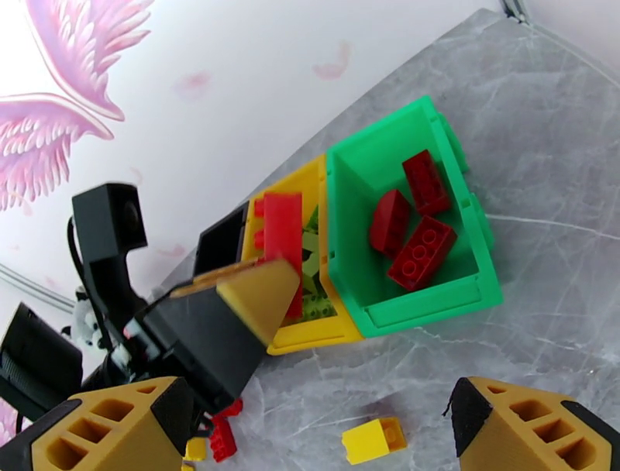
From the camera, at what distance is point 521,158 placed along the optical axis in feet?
0.835

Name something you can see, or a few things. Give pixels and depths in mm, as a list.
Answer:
- yellow bin (310,333): 294 mm
- yellow lego (376,440): 213 mm
- green bin (426,306): 230 mm

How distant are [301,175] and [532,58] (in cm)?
31.8

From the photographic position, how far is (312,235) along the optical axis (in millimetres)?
357

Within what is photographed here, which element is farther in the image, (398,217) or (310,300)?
(310,300)

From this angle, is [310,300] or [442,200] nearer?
[442,200]

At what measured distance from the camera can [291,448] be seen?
295 mm

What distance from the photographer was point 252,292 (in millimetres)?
138

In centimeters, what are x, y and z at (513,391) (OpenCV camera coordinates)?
(5.6, 4.4, 7.3)

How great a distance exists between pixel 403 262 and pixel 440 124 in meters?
0.123

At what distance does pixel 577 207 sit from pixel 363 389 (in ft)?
0.817

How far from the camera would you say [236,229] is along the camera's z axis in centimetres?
43.6

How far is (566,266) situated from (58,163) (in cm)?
71.9

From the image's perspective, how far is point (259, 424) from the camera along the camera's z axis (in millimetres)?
338

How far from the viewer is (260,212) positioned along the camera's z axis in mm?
377

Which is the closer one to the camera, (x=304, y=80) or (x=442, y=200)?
(x=442, y=200)

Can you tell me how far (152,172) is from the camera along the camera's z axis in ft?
1.644

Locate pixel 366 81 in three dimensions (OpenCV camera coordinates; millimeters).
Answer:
(73, -235, 450)
